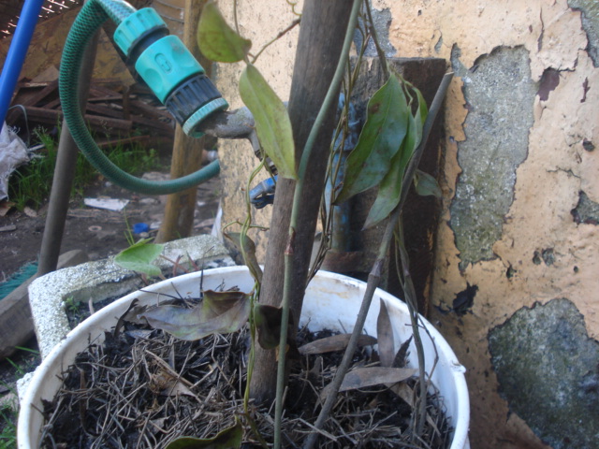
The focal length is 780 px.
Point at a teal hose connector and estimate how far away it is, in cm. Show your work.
Location: (168, 69)
Opposite edges: (127, 17), (205, 117)
Size in the image = √((205 − 127)² + (117 − 17)²) = 127 px
Actual size ≈ 9.5 cm
Depth = focal length × actual size ÷ size in the image = 780 × 9.5 ÷ 127 = 58.3 cm
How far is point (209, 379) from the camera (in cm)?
62.6
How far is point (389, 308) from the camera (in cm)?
64.5
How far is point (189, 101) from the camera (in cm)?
58.6
